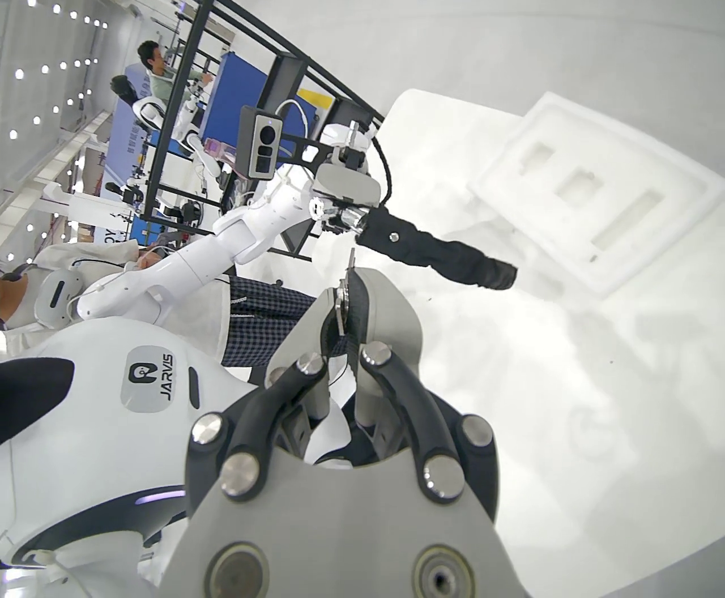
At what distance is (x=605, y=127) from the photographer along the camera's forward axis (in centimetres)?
38.5

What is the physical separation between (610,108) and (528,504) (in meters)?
1.32

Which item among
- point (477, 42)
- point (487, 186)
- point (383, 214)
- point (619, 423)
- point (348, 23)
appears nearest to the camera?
point (383, 214)

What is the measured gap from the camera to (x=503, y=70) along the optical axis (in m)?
1.25

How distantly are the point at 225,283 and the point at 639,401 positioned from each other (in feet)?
3.88

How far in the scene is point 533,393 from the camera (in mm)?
435

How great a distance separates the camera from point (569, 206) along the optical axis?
16.16 inches

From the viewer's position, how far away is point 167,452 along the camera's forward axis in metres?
0.31

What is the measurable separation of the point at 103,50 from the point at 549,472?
859.2cm

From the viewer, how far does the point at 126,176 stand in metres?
4.38

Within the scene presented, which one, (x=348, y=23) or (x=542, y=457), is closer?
(x=542, y=457)

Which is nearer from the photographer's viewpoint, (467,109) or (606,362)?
(606,362)

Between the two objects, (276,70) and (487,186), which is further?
(276,70)

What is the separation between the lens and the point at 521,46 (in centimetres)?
120.6

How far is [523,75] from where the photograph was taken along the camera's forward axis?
1175 mm

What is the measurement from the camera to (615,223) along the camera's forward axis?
1.198 feet

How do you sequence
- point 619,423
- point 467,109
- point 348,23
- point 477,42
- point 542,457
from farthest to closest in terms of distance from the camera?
1. point 348,23
2. point 477,42
3. point 467,109
4. point 542,457
5. point 619,423

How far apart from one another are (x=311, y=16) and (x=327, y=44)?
0.94 m

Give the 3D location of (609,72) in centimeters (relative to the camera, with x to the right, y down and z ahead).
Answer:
(98.7, -82.7, 92.8)

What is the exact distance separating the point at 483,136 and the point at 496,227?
215 millimetres

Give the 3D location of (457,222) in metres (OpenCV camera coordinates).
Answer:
(0.222, -0.139, 0.586)

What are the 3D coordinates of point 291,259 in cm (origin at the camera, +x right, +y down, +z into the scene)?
(-58.6, -23.9, 246.1)

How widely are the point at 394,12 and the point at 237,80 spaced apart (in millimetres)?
1322
